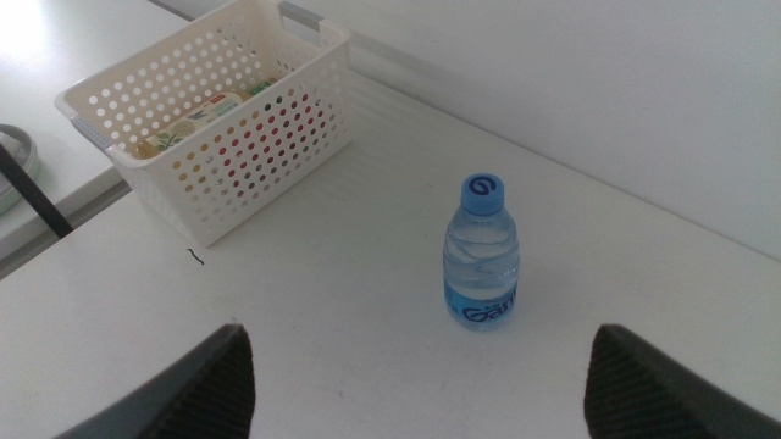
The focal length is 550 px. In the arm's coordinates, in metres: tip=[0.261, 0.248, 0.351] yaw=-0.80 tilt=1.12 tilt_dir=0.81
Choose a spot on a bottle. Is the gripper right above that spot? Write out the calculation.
Bottle: pixel (481, 255)
Spot straight below the gripper: below the picture
Error right in the picture: about 0.045 m
Error up in the picture: about 0.223 m
Picture right, in the arm's axes = (cos(yaw), sin(yaw)) = (cos(-0.80), sin(-0.80)) = (0.697, -0.717)
Picture up, in the arm's axes = (-sin(yaw), cos(yaw)) = (0.717, 0.697)
Move = error right * picture right + error up * picture up = 0.045 * (0.697, -0.717) + 0.223 * (0.717, 0.697) = (0.191, 0.123) m
New position = tip + move = (0.261, 0.248) + (0.191, 0.123) = (0.452, 0.371) m
Length of the move = sqrt(0.191^2 + 0.123^2) = 0.227 m
Lined up (within 0.02 m)? 0.227 >= 0.02, so no
